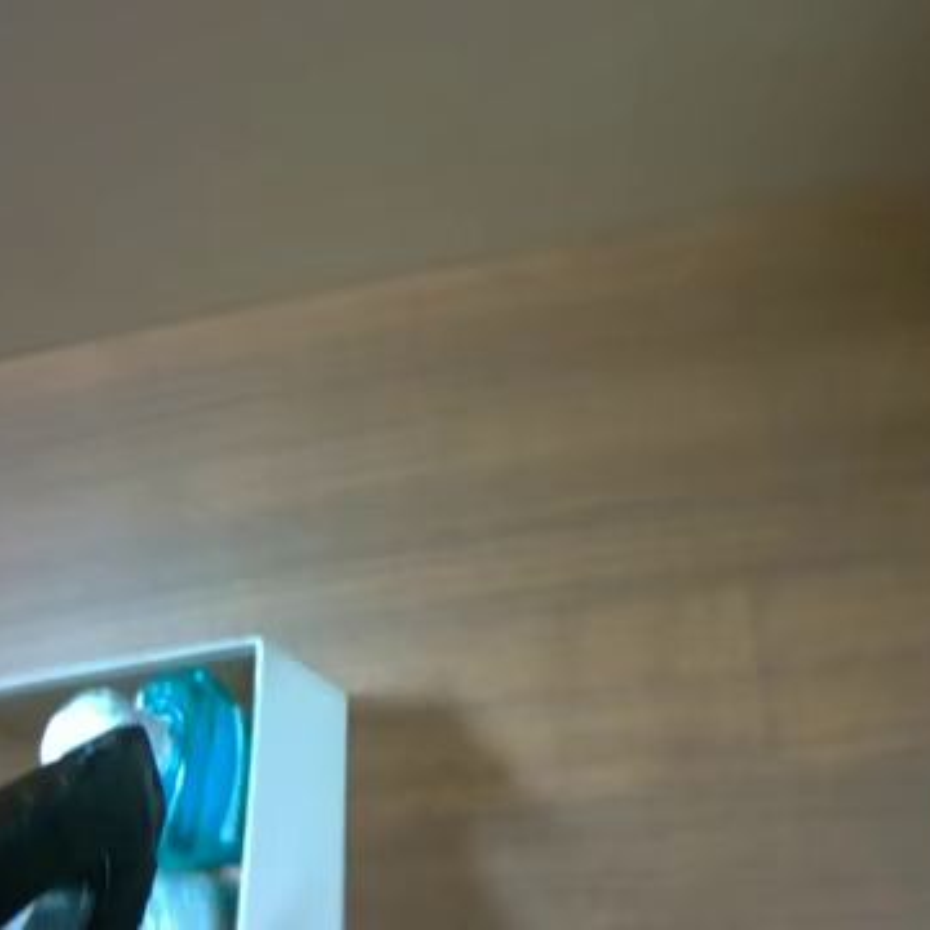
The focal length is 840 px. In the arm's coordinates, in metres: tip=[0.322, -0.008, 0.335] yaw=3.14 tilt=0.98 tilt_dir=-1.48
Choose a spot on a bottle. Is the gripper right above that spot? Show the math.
Bottle: at (187, 711)
Where the gripper would land: (684, 924)
Offset right in the picture ≈ -0.192 m
Offset up in the picture ≈ 0.070 m
Picture right, in the arm's axes = (cos(yaw), sin(yaw)) = (cos(3.14), sin(3.14)) = (-1.000, 0.002)
Picture up, in the arm's axes = (-sin(yaw), cos(yaw)) = (-0.002, -1.000)
Move = offset right × picture right + offset up × picture up = -0.192 × (-1.000, 0.002) + 0.070 × (-0.002, -1.000) = (0.192, -0.070) m
Target = tip + move = (0.322, -0.008) + (0.192, -0.070) = (0.514, -0.078) m
Length of the move = √(0.192² + (-0.070)²) = 0.204 m
Lined up (within 0.02 m)? 0.204 ≥ 0.02, so no
